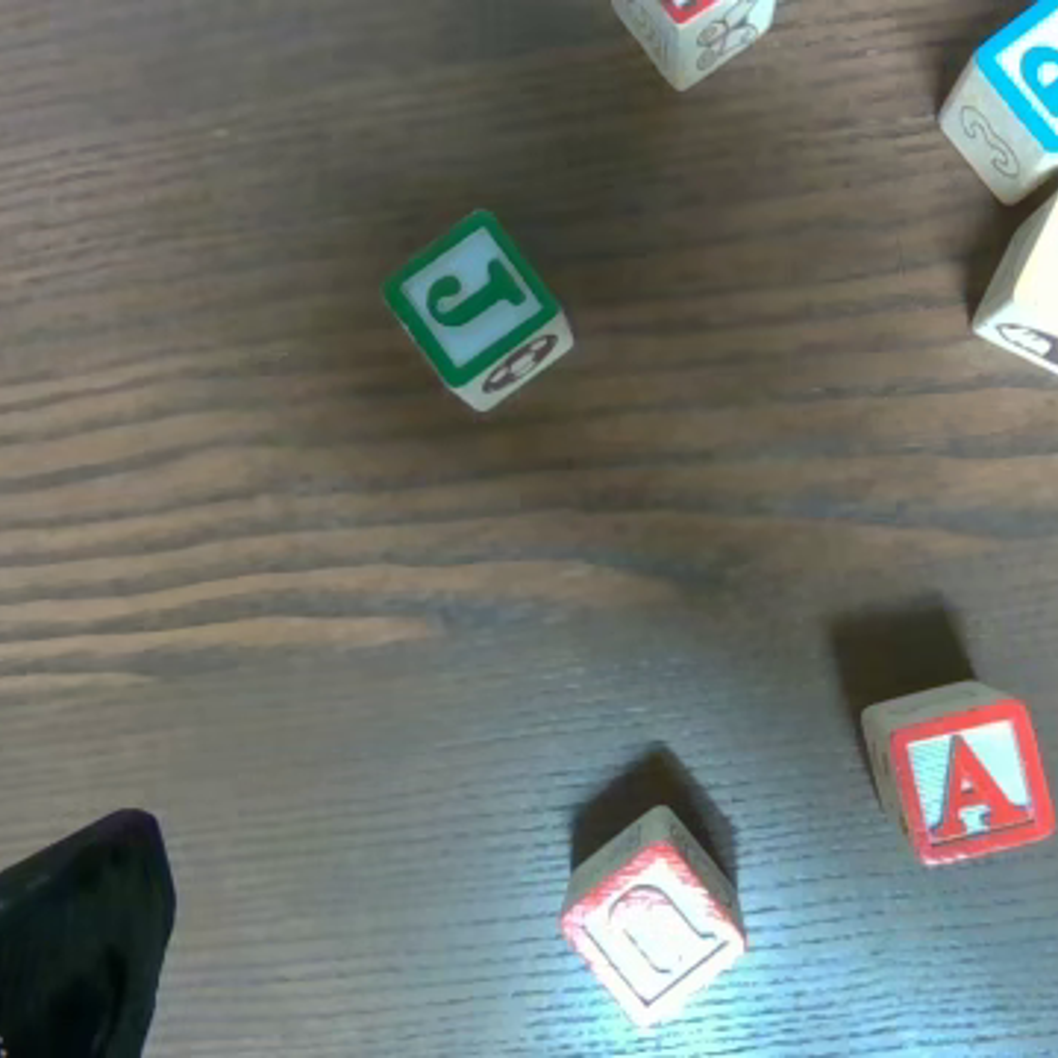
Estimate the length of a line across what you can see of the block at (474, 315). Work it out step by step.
Physical size ~ 2.8 cm
Opposite edges: (425, 351), (532, 274)
Size in the image = sqrt((532 - 425)**2 + (351 - 274)**2) = 132 px
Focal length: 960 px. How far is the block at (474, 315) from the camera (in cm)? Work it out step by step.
Depth = focal length * physical size / size in the image = 960 * 2.8 / 132 = 20.4 cm
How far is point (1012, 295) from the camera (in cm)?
20.4
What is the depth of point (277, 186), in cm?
24.1
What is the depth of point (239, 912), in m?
0.235
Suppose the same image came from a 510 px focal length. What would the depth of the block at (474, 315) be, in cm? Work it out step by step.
Depth = focal length * physical size / size in the image = 510 * 2.8 / 132 = 10.8 cm
